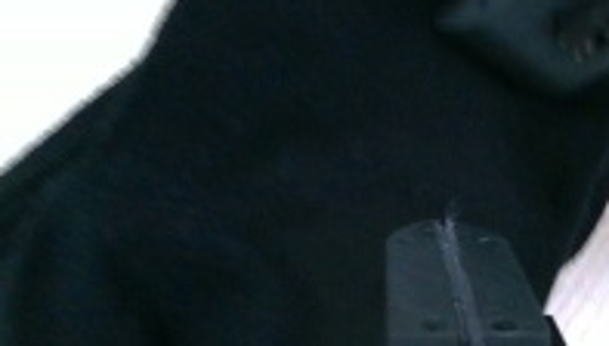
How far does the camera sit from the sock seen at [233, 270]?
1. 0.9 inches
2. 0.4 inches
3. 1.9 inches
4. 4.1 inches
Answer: 4
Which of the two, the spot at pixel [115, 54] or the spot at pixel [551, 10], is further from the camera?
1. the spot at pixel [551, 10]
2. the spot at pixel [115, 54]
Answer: 2
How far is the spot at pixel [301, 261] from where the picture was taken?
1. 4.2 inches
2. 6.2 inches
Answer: 1
